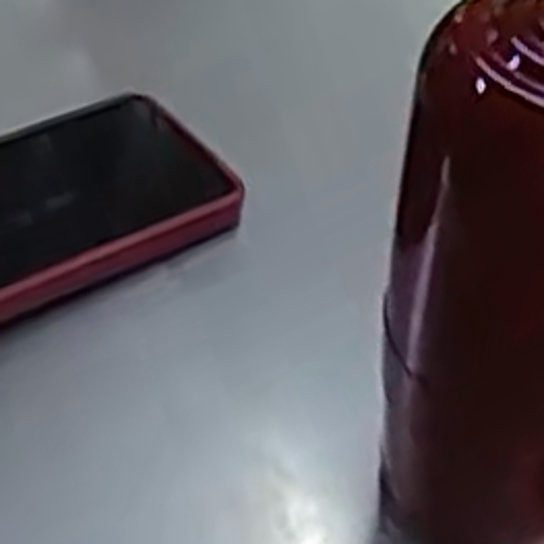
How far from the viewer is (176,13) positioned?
3.949 feet

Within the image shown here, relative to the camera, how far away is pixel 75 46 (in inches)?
46.55

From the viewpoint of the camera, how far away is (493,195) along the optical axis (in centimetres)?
36.0

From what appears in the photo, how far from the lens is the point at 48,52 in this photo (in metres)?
1.15

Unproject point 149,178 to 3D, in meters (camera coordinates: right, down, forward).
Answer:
(-0.046, -0.035, 0.543)

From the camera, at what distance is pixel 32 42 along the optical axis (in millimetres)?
1131

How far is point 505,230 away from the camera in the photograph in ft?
1.19

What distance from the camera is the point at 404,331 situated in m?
0.40

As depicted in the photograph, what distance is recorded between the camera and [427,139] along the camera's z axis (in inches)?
14.66

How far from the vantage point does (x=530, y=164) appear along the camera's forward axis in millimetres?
352

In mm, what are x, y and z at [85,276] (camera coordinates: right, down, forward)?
(-66, 1, 510)

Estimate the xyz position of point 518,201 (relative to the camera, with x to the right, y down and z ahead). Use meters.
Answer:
(0.061, -0.018, 0.357)
